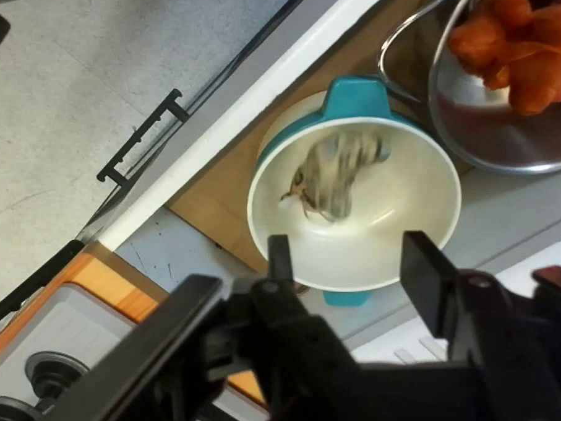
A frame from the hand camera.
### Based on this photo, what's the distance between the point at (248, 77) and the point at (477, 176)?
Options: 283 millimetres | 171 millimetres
171 millimetres

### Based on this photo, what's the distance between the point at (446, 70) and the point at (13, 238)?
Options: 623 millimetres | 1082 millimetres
1082 millimetres

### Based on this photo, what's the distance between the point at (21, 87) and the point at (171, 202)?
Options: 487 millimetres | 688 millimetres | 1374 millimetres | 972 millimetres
688 millimetres

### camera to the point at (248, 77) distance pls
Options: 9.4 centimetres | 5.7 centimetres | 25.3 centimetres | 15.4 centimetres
25.3 centimetres

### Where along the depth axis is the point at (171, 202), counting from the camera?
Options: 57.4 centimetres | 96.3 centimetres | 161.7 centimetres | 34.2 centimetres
34.2 centimetres

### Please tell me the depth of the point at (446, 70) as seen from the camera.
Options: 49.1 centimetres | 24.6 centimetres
24.6 centimetres

